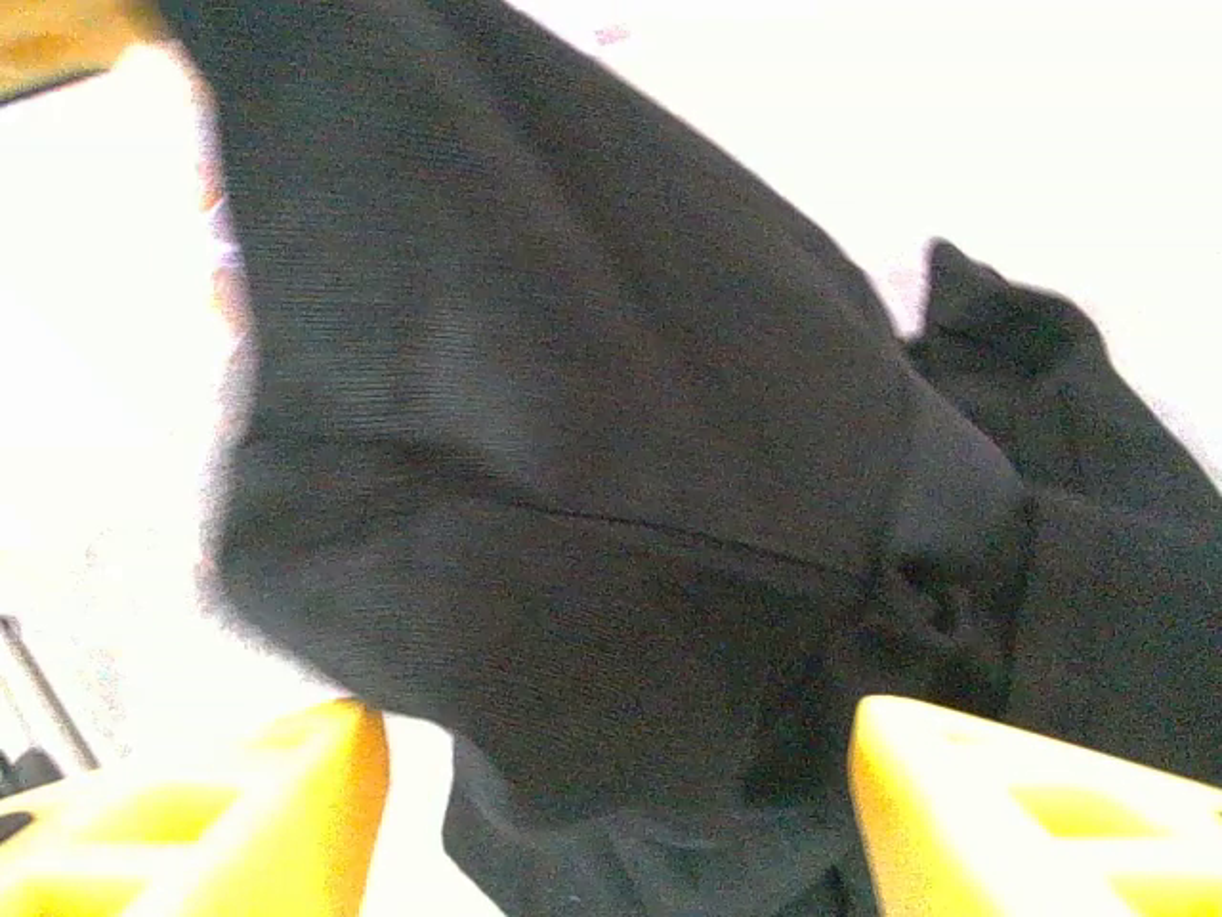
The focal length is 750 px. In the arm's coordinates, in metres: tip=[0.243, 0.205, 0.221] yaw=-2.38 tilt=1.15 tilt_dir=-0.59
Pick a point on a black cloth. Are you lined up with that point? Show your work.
Black cloth: at (608, 491)
Going straight down, the gripper lands at: (906, 899)
Error right in the picture ≈ 0.001 m
Error up in the picture ≈ 0.033 m
Picture right, in the arm's axes = (cos(yaw), sin(yaw)) = (cos(-2.38), sin(-2.38)) = (-0.724, -0.690)
Picture up, in the arm's axes = (-sin(yaw), cos(yaw)) = (0.690, -0.724)
Move = error right × picture right + error up × picture up = 0.001 × (-0.724, -0.690) + 0.033 × (0.690, -0.724) = (0.022, -0.025) m
New position = tip + move = (0.243, 0.205) + (0.022, -0.025) = (0.265, 0.180) m
Length of the move = √(0.022² + (-0.025)²) = 0.033 m
Lined up (within 0.02 m)? 0.033 ≥ 0.02, so no
